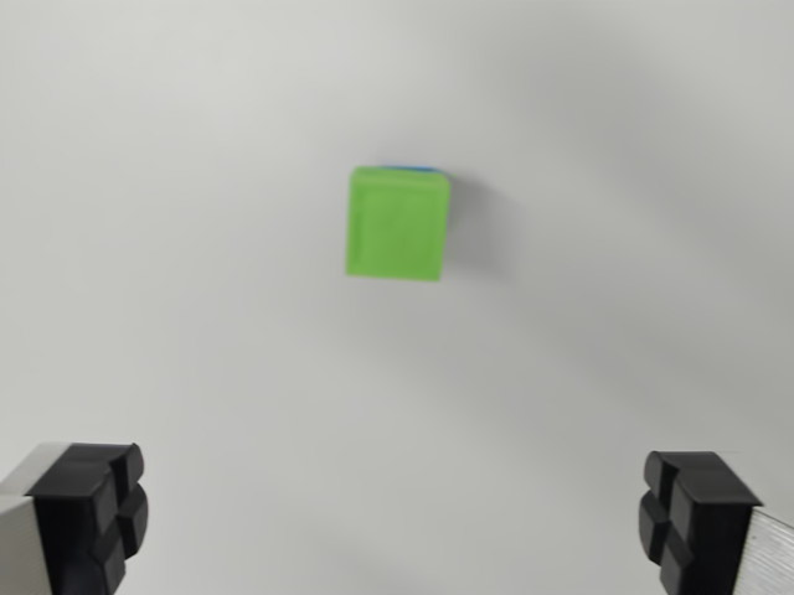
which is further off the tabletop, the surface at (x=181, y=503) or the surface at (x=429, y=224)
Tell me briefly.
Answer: It's the surface at (x=429, y=224).
